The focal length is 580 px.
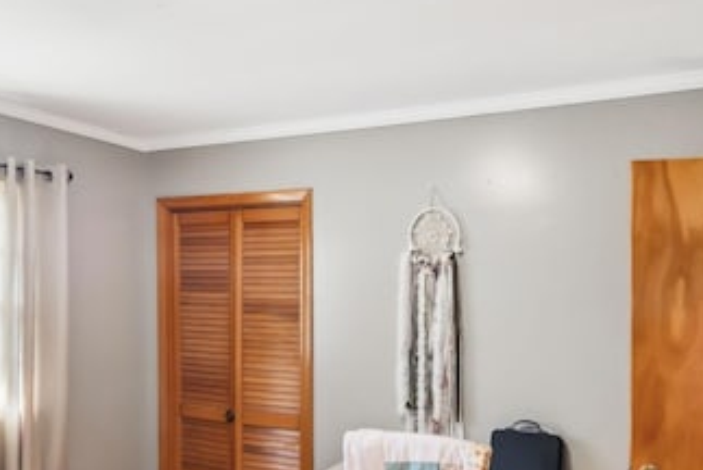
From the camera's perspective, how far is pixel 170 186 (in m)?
3.47

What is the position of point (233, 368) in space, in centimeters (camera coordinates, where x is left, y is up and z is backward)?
(63, -75, -318)

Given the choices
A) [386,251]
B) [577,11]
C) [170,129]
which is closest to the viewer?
[577,11]

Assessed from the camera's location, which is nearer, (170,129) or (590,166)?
(590,166)

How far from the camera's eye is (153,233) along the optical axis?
11.4ft

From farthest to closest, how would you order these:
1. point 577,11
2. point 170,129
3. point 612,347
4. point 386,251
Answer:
point 170,129, point 386,251, point 612,347, point 577,11

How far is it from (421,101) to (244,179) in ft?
3.55

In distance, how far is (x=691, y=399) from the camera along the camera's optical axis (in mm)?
1837

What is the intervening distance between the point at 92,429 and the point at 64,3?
216cm

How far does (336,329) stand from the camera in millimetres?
2881

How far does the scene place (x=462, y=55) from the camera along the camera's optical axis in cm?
215

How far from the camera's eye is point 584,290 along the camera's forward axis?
2312 mm

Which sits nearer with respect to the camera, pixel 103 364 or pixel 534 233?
pixel 534 233

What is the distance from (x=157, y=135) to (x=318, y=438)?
1868 mm

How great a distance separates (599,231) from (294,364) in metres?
1.64

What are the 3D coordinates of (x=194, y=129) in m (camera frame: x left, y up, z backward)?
(0.80, 0.53, -3.27)

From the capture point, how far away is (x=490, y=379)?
2456 millimetres

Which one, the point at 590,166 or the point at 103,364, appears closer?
the point at 590,166

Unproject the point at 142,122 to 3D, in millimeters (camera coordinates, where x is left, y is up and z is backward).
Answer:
(1029, 535, -3163)

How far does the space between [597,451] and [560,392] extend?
28cm

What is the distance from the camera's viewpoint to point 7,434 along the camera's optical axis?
257 centimetres

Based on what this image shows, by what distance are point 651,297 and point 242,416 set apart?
2.17 metres

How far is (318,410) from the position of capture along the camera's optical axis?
2874 millimetres
